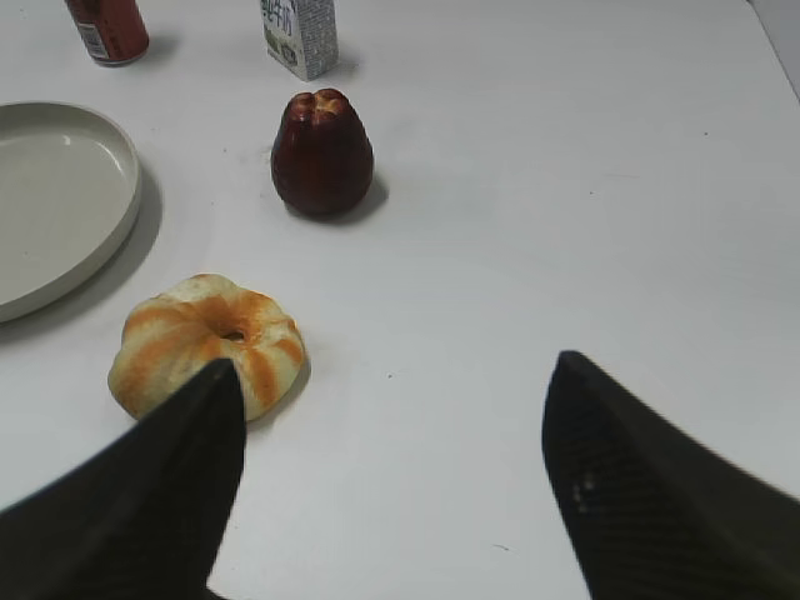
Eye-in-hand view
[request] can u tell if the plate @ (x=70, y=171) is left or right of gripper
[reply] To center on the plate, the arm must translate left.
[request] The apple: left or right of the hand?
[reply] Relative to the end effector, the apple falls on the left.
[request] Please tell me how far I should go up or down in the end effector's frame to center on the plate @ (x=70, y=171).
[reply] For the arm to point straight at the plate @ (x=70, y=171), its up/down shift in the tool frame is 48 millimeters down.
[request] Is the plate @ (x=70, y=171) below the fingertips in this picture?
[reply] No.
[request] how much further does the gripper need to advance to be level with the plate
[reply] Ignoring sideways offset, the plate is ahead of the fingertips along the approach axis by 369 millimeters.
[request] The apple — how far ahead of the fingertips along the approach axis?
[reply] Ignoring sideways offset, the apple is ahead of the fingertips along the approach axis by 306 millimeters.
